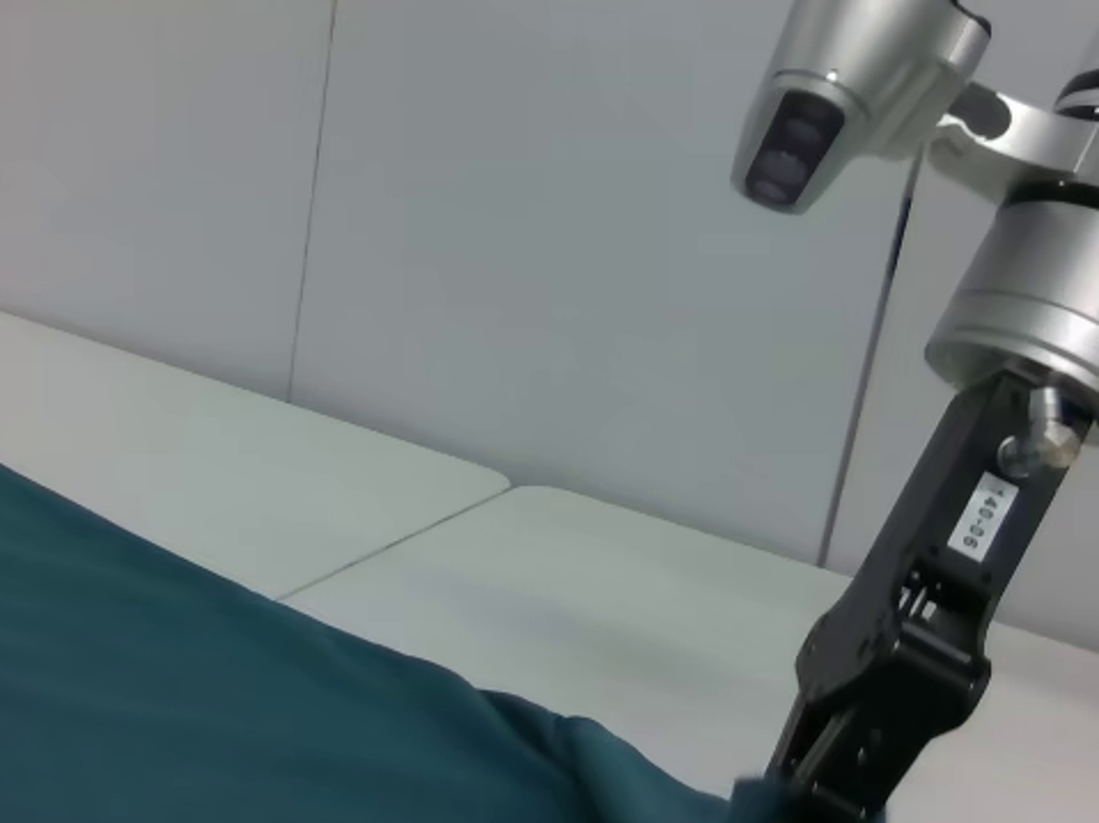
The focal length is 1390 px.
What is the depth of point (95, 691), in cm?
53.5
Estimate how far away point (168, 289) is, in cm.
101.2
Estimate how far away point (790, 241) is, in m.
0.80
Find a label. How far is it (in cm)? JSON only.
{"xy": [992, 498], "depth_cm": 42.5}
